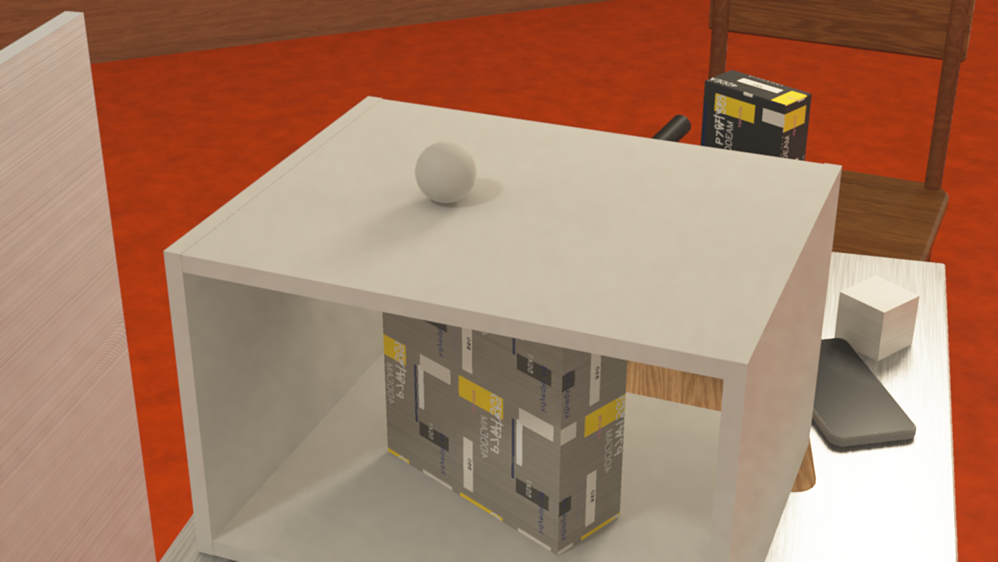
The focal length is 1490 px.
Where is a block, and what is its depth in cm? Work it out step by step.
Pixel: (877, 317)
Edges: (870, 356), (882, 279)
Span in pixels = √((882 - 870)² + (356 - 279)²) = 78 px
True span ≈ 6.8 cm
Depth = focal length × true span / span in pixels = 1490 × 6.8 / 78 = 129.9 cm
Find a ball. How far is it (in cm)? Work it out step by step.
Pixel: (445, 172)
Edges: (424, 150), (467, 193)
Span in pixels = √((467 - 424)² + (193 - 150)²) = 61 px
True span ≈ 3.9 cm
Depth = focal length × true span / span in pixels = 1490 × 3.9 / 61 = 95.3 cm
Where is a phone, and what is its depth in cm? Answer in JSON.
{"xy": [855, 400], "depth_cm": 116.1}
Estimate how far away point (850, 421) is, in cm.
113.4
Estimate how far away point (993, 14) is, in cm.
479.3
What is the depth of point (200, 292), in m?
0.926
